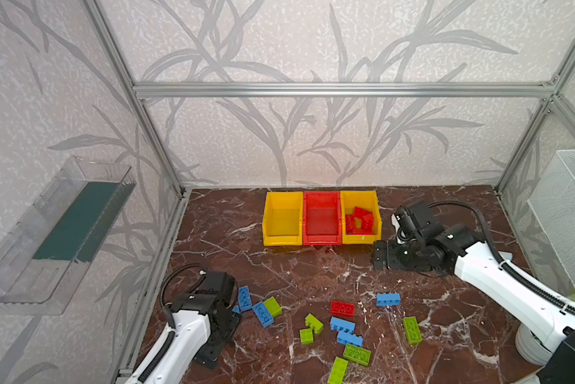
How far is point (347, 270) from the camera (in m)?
1.016
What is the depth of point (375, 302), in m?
0.942
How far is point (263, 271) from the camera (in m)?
1.013
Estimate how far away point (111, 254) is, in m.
0.904
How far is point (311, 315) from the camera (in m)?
0.894
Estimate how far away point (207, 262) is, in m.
1.039
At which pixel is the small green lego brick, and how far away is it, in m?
(306, 336), 0.874 m
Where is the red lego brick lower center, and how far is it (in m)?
(347, 310), 0.922 m
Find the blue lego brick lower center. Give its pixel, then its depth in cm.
(343, 337), 85.7 cm
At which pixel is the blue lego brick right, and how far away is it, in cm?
(384, 299), 93.2 cm
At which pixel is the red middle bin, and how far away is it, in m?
(322, 210), 1.176 m
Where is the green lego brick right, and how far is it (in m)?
(414, 334), 0.873 m
